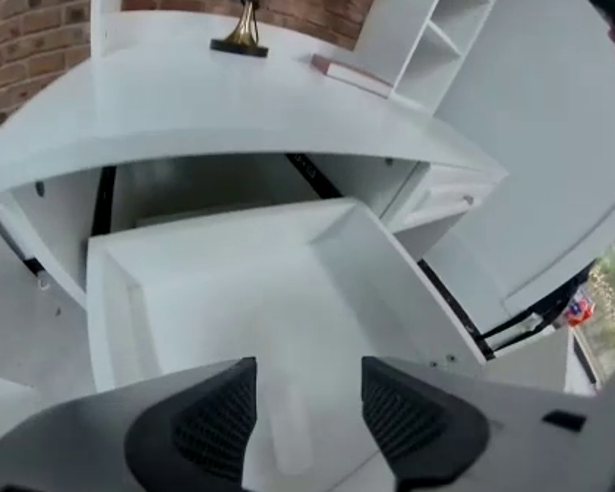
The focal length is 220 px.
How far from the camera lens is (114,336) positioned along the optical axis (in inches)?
5.66

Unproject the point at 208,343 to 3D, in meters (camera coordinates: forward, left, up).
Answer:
(0.217, 0.108, -0.106)

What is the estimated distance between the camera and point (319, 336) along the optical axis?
25.7 centimetres

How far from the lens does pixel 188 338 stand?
21.3 cm

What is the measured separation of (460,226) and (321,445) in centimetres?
110.2

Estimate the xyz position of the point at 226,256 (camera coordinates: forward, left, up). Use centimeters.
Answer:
(26.0, 9.9, -1.3)

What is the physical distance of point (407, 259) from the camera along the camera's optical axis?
0.882 ft

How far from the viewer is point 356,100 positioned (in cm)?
30.6

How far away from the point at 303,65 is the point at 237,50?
214mm

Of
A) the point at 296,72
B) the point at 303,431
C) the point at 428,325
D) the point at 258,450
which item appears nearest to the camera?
the point at 258,450

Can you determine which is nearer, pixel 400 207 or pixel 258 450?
pixel 258 450

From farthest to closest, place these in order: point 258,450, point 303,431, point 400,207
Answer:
point 400,207, point 303,431, point 258,450

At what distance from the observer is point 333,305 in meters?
0.28

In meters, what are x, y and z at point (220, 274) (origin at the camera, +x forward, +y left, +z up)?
(0.265, 0.109, -0.036)

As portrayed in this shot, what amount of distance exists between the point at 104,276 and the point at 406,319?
348 mm

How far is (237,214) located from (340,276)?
169 mm

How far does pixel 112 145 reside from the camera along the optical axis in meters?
0.08

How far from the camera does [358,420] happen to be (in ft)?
0.68

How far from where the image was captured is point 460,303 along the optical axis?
1.02 meters

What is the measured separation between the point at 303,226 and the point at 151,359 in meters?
0.24

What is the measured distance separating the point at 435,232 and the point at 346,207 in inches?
29.64

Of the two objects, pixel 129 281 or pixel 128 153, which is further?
pixel 129 281

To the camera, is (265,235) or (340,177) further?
(340,177)
